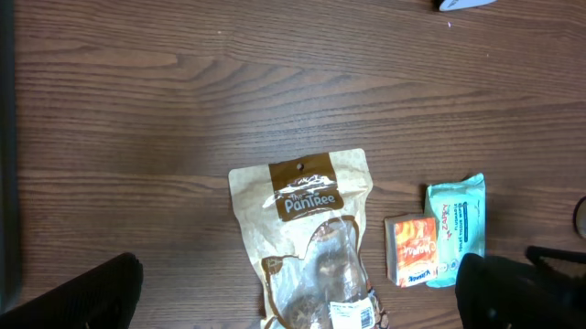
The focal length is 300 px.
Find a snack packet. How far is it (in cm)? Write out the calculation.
Position in the image: (298, 196)
Edges: (248, 255), (360, 239)
Size in pixels = √((360 − 248)² + (255 − 239)²) = 113 px
True size ≈ 12.5 cm
Distance from the camera = focal length × true size ÷ size in pixels = 300 × 12.5 ÷ 113 = 33.2 cm
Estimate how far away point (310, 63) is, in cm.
32.6
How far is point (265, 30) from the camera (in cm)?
31.5
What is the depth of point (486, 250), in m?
0.385
